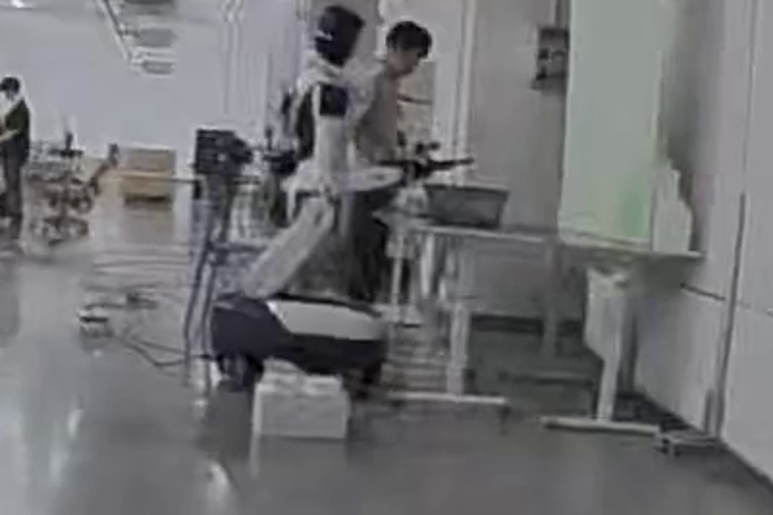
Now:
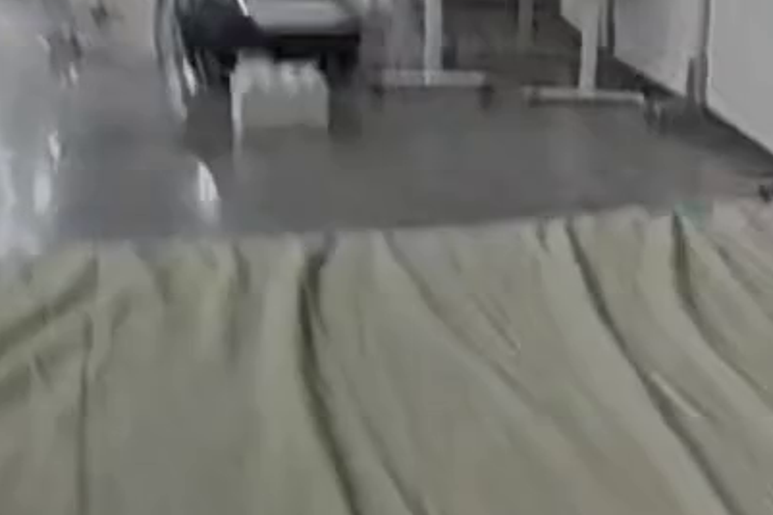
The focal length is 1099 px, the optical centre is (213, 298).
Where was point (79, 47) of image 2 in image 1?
[109, 328]
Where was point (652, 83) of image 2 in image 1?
[669, 415]
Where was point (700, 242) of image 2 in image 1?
out of view
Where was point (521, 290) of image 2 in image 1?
out of view
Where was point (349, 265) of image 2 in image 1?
out of view
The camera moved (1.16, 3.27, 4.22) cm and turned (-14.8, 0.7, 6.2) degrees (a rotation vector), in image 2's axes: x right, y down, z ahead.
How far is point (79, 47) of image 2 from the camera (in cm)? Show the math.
Same point in image 1: (109, 328)
Lens distortion: small
Corrected for the turn = (109, 328) rotated by (14.8, -0.7, -6.2) degrees = (81, 52)
Disparity in y = 52 - 47 = 5 px, too small to triangulate
Depth by eye ~ 539.5 cm
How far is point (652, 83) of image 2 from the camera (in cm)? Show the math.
Same point in image 1: (669, 415)
Lens distortion: too large to triangulate
Depth by eye ~ 418.4 cm
